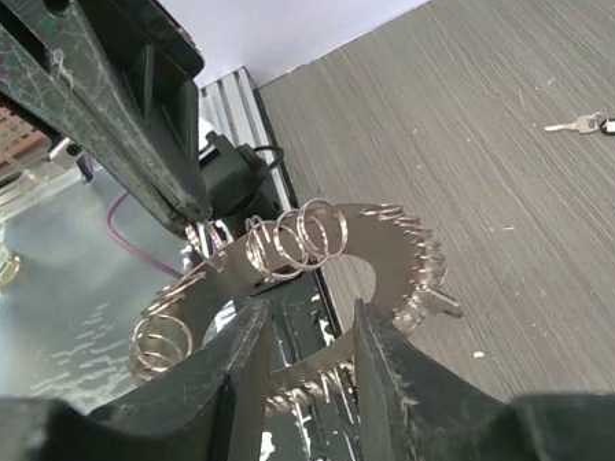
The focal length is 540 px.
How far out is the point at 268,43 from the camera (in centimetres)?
83.9

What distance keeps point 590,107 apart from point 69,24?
0.573m

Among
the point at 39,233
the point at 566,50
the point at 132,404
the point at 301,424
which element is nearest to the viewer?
the point at 132,404

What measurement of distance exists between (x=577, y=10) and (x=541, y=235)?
0.327m

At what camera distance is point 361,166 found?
2.194 ft

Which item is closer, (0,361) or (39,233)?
(0,361)

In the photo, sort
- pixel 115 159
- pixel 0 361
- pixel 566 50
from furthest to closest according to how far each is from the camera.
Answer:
pixel 0 361 > pixel 566 50 > pixel 115 159

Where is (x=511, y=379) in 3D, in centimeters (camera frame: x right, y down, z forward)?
(18.2, 13.3, 47.3)

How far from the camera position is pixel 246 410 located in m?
0.095

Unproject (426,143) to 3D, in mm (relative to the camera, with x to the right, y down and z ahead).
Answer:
(143, -104, 649)

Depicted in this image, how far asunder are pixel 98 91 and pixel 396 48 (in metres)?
0.652

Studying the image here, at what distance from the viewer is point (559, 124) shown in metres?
0.592

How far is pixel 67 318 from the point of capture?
71.9cm

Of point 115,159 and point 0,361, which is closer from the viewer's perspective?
point 115,159

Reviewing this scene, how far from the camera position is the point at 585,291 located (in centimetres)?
48.7

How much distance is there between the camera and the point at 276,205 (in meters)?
0.665

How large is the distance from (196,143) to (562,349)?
396mm

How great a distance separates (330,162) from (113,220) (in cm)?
33.6

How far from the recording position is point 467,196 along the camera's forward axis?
0.588m

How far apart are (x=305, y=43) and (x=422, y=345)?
1.760 ft

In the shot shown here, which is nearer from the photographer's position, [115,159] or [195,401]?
[195,401]

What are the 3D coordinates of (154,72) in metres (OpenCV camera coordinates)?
(-0.060, -0.062, 0.214)

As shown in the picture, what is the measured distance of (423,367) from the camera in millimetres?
94
